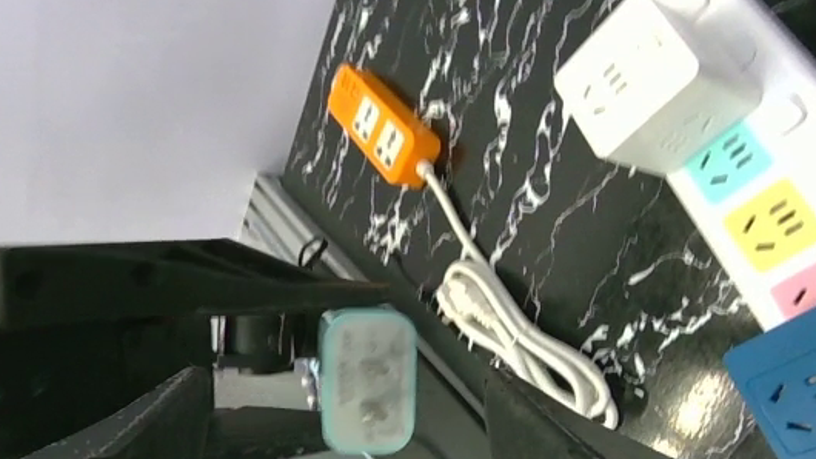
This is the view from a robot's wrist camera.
<question>If depth keying removed only the more distant of the orange socket block seen at 382,125 and the plug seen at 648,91, would the plug disappear from the picture?</question>
<answer>No.</answer>
<question>Packing a shelf left to right in the order shown in the photo, does the orange socket block seen at 382,125 go in after or before the plug?</question>
<answer>Before.</answer>
<question>Sliding the orange socket block seen at 382,125 toward the plug? Push it left or right, as the camera sees it?</question>
<answer>Right.</answer>
